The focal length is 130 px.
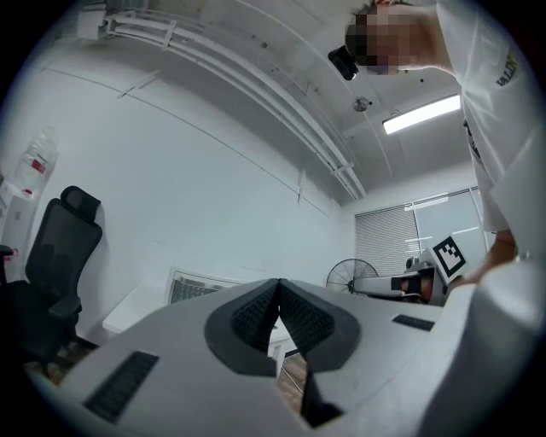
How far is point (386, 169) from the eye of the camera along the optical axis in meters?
2.107

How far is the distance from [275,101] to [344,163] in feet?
4.249

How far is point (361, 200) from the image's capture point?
7.670ft

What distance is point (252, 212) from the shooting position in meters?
1.271

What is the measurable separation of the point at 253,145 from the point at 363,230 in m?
2.295

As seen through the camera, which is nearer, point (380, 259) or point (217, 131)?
point (217, 131)

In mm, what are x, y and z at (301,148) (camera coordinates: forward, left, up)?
(2162, -490, 1280)

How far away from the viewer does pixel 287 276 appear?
4.523ft

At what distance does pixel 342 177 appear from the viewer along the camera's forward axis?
78.35 inches

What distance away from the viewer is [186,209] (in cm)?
89.8

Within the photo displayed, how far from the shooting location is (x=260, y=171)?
143.9 centimetres

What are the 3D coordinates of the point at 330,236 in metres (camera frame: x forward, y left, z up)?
(2.102, -0.960, -0.327)

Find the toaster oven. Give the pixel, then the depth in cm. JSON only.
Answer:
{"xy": [189, 286], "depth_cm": 40.7}

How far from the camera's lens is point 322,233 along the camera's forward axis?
195.5 cm

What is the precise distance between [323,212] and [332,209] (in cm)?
36.2

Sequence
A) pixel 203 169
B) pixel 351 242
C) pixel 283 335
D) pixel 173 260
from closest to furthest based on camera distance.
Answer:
pixel 283 335 < pixel 173 260 < pixel 203 169 < pixel 351 242

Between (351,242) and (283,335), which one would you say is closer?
(283,335)

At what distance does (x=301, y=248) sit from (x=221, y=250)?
992 mm
